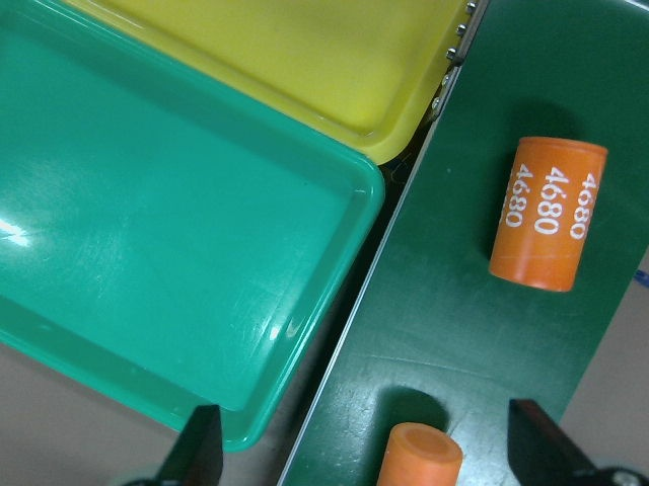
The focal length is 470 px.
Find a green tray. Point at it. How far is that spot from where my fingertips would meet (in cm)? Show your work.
Where the fingertips would meet: at (361, 412), depth ~ 16.0 cm
Green tray: at (184, 227), depth ~ 36.4 cm
Ahead = object depth - fingertip depth = 36.4 - 16.0 = 20.4 cm
Right of the fingertips ~ -12.2 cm
Down from the fingertips ~ -7.0 cm
Distance = sqrt(ahead**2 + right**2 + down**2) = sqrt(20.4**2 + (-12.2)**2 + (-7.0)**2) = 24.8 cm
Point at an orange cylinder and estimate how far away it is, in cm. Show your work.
Location: (555, 177)
Edges: (529, 284), (565, 140)
Span in pixels = sqrt((565 - 529)**2 + (284 - 140)**2) = 148 px
True span ~ 7.9 cm
Depth = focal length * true span / span in pixels = 470 * 7.9 / 148 = 25.1 cm
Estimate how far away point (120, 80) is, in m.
0.349
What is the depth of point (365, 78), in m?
0.347
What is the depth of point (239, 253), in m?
0.365
